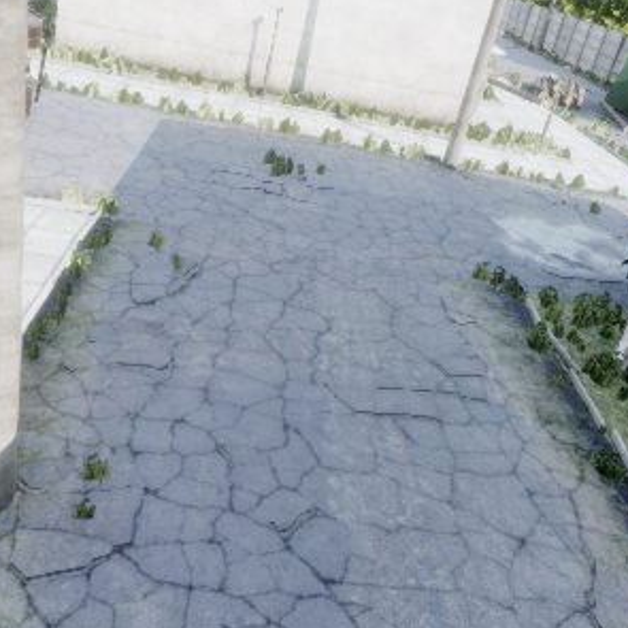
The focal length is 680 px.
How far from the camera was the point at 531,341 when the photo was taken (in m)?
12.8

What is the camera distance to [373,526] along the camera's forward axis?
8.40 metres

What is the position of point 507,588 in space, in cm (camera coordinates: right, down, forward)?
(212, 296, 810)

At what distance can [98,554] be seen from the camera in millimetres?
7148

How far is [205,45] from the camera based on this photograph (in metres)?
24.8

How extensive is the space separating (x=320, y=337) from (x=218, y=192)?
6.07 metres

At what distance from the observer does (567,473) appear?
10.0 meters

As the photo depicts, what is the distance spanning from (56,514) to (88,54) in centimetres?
2114

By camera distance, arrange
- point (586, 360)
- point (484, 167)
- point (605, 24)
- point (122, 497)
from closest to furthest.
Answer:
point (122, 497) → point (586, 360) → point (484, 167) → point (605, 24)

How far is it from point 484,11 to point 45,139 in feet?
55.3

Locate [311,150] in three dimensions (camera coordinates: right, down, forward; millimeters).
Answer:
(-79, -5166, 20628)

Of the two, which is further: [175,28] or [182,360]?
[175,28]

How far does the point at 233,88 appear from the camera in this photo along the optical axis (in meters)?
25.5

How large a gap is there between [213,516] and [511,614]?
11.0 ft

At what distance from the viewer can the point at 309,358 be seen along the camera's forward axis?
434 inches

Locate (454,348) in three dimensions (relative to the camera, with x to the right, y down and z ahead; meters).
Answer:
(2.45, 0.51, 12.29)

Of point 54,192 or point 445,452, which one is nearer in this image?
point 445,452

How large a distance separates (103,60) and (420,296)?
693 inches

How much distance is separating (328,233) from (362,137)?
7.83 meters

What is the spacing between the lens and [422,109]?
2642cm

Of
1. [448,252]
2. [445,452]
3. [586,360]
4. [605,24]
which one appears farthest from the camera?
[605,24]

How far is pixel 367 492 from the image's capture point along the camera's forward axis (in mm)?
8835

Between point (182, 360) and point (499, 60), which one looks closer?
point (182, 360)
